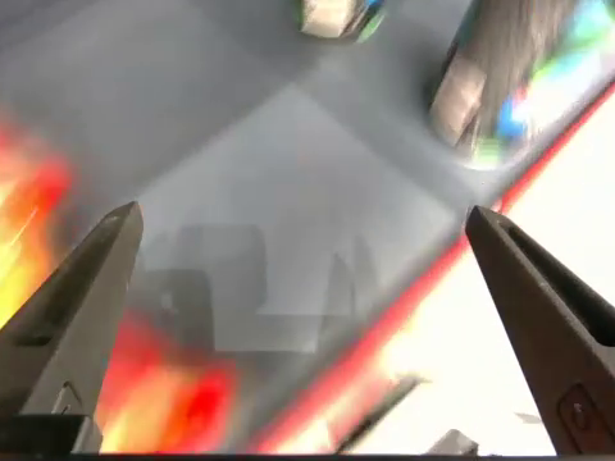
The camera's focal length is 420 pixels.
### distance camera the surface at (192, 343)
20.2 cm

### Checking: how far is the surface at (217, 388) from my camera right now?
19.4 cm

### What distance is the surface at (386, 192) from the camera at?
24.6 cm

### Which one is more distant from the lens: the surface at (440, 50) or the surface at (568, 357)?
The surface at (440, 50)

### Give me the range from the camera to the surface at (177, 416).
18.4 cm

### Between the surface at (177, 416) and the surface at (440, 50), what's the distance?
27.7 cm

### So how far away from us is the surface at (24, 131) in this picture?
24.6 cm

